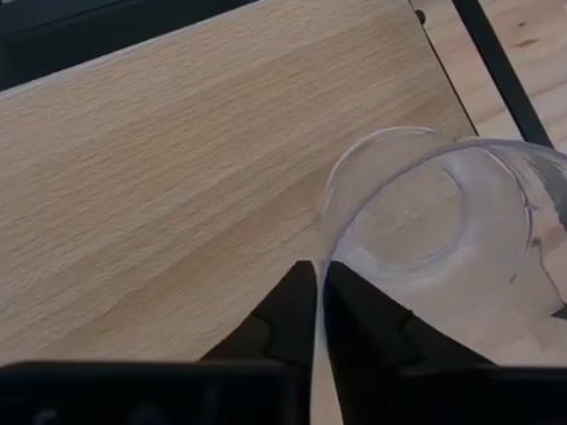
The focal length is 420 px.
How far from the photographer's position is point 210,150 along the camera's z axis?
0.587 ft

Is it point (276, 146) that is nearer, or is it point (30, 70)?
point (276, 146)

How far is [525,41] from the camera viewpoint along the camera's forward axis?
41.3 cm

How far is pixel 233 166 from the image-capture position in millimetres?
180

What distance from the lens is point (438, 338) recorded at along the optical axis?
0.217ft

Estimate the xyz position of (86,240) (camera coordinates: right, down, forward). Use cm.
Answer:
(-7.8, 1.1, 16.4)

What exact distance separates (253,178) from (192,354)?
77 mm

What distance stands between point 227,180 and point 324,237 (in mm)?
49

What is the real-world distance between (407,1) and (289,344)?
20.8cm

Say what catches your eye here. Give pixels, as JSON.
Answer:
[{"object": "small clear cup", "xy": [473, 235]}]

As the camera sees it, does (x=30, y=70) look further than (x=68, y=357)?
Yes

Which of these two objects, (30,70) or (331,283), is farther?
(30,70)

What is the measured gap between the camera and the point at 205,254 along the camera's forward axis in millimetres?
173

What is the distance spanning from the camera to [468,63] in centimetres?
39.5

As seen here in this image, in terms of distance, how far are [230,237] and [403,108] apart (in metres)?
0.11

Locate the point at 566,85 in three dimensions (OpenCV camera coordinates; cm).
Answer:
(28.6, -12.8, 41.9)

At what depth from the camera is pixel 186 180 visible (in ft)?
0.57

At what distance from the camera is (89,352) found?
0.16 meters
